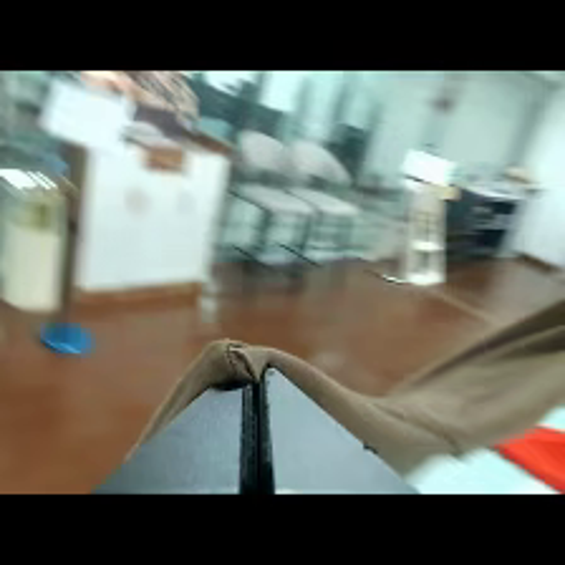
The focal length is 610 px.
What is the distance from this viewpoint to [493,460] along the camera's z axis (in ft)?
4.689

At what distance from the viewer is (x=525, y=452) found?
1.492m

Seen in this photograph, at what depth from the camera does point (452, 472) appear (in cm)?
133.3

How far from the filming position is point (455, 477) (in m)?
1.318

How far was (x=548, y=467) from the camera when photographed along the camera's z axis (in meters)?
1.453
